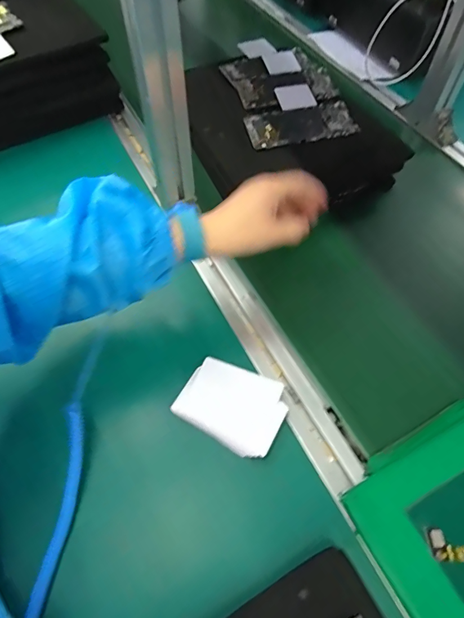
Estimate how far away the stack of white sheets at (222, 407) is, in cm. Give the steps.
Endpoints: (190, 377), (277, 433)
Real span: about 10.7 cm
Span in the image = sqrt((277 - 190)^2 + (433 - 377)^2) = 103 px
Focal length: about 390 px
Distance from the camera = focal length * real span / span in the image = 390 * 10.7 / 103 = 40.5 cm
